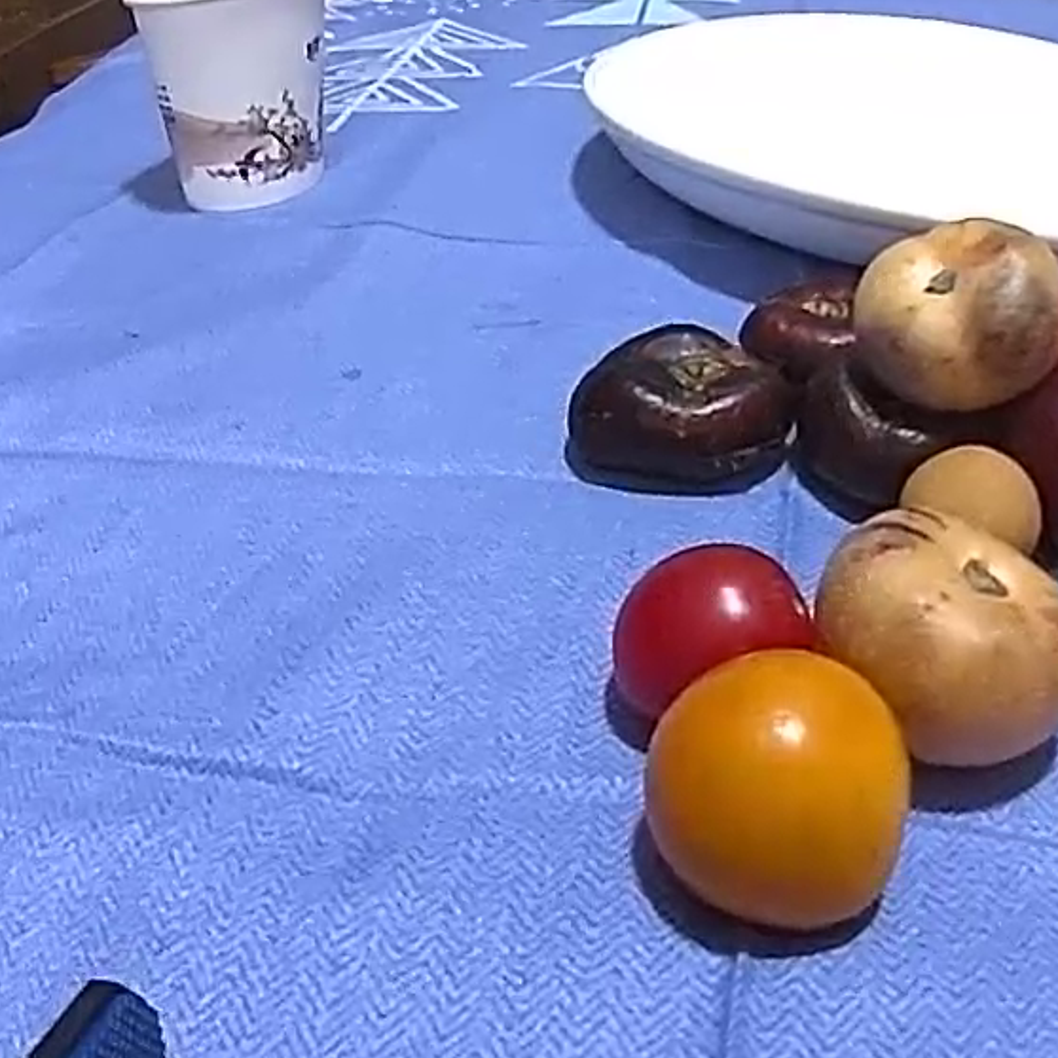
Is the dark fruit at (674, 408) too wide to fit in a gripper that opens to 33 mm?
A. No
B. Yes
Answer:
B
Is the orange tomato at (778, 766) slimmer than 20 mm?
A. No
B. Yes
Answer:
A
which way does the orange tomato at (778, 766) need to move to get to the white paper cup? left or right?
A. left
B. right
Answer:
A
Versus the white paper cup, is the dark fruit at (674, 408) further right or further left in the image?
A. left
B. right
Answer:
B
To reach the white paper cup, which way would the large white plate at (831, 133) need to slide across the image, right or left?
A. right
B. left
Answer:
B
